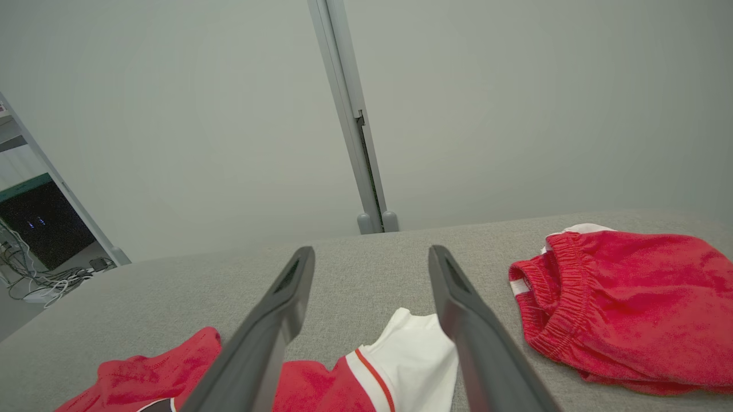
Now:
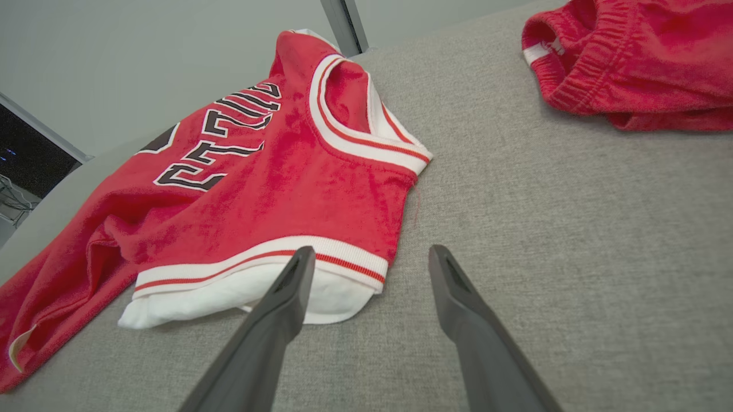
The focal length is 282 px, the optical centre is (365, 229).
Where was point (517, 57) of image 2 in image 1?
[506, 283]
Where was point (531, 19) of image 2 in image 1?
[514, 265]
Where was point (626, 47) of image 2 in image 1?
[581, 322]
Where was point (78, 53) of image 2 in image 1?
[146, 169]
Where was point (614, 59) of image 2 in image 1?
[574, 329]
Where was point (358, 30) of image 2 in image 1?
[380, 196]
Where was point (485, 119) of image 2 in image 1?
hidden
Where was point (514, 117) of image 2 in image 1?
hidden
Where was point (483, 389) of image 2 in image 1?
on the gripper
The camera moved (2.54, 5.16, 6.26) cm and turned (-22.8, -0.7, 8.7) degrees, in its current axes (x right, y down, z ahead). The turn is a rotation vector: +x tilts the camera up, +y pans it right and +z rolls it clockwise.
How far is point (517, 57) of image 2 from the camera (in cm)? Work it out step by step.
Same point in image 1: (506, 283)
Lens distortion: small
Without the rotation = (506, 283) rotated by (22.8, 0.7, -8.7) degrees = (511, 147)
Shift in y = 147 - 57 = 90 px
Pixels from centre = 147 - 229 = -82 px
Depth = (focal length * move down - pixels from centre * move ahead) / shift = (282 * 5.16 - (-82) * 6.26) / 90 = (1455.12 - (-513.32)) / 90 = 1968.44 / 90 = 21.9 cm
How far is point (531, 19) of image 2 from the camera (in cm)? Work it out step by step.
Same point in image 1: (514, 265)
Lens distortion: too large to triangulate
Depth by eye ~ 18.4 cm
